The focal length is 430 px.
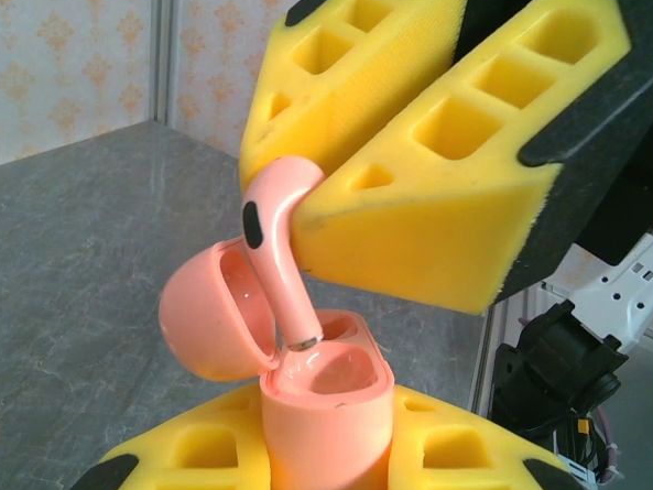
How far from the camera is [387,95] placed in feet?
0.285

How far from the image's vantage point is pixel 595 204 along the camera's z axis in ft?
0.263

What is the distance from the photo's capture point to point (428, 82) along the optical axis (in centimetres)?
9.4

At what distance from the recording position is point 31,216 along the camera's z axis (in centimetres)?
54.1

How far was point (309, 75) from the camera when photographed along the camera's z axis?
3.15 inches

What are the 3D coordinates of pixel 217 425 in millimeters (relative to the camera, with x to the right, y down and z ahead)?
(-18, 29, 69)

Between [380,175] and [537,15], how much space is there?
0.126ft

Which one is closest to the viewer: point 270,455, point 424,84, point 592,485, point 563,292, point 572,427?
point 270,455

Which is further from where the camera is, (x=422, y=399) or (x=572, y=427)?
(x=572, y=427)

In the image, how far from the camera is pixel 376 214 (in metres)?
0.063

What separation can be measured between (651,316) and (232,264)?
1.387ft

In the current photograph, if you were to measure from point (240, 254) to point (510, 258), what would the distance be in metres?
0.044

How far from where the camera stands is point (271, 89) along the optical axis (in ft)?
0.265

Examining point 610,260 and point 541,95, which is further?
point 610,260

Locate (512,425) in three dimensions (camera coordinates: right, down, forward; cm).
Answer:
(19.8, 19.2, 45.7)

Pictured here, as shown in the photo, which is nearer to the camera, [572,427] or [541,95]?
[541,95]

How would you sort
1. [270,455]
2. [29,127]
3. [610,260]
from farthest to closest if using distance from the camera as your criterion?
[29,127] → [610,260] → [270,455]

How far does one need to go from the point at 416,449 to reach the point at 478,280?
0.029 m

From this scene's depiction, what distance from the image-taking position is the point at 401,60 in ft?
0.277

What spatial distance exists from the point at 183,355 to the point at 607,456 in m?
0.563

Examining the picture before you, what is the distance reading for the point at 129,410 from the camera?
14.83 inches

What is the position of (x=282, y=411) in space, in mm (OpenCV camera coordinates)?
(-6, 23, 60)
